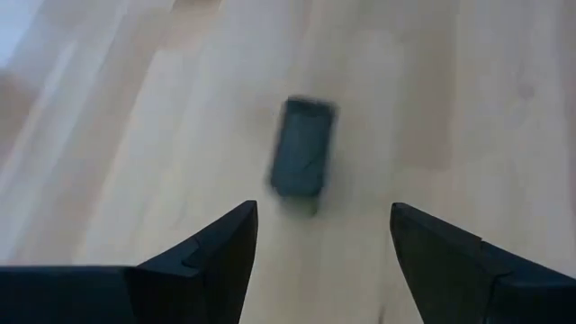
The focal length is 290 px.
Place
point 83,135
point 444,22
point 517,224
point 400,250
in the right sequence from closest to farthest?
point 400,250, point 517,224, point 83,135, point 444,22

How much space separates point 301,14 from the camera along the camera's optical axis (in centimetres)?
28.7

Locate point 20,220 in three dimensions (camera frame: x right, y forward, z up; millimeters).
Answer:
(-220, 235, -45)

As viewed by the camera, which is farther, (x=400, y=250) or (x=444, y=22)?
(x=444, y=22)

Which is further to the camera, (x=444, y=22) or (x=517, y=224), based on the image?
(x=444, y=22)

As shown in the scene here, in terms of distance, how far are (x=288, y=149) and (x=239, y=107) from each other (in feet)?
0.38

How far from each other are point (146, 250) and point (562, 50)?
0.40 m

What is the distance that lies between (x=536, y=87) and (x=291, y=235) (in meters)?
0.25

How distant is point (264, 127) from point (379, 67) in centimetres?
11.9

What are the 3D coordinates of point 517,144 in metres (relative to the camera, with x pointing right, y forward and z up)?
(0.187, 0.239, 0.017)

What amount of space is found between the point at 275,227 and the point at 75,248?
0.16 meters

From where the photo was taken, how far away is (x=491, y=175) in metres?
0.23

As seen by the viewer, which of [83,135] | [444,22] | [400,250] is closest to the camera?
[400,250]

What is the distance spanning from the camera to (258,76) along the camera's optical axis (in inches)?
10.52

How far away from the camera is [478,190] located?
0.23 meters

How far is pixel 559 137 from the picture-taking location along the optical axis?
0.24 m

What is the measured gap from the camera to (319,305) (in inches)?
8.20

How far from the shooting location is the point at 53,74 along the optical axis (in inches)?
10.90

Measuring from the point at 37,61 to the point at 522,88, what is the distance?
45.4cm

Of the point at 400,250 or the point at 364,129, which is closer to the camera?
the point at 400,250

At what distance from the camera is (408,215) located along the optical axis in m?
0.09

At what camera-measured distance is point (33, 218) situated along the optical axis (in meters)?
0.23

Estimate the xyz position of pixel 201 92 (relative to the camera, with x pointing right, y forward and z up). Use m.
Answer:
(-0.081, 0.264, 0.066)
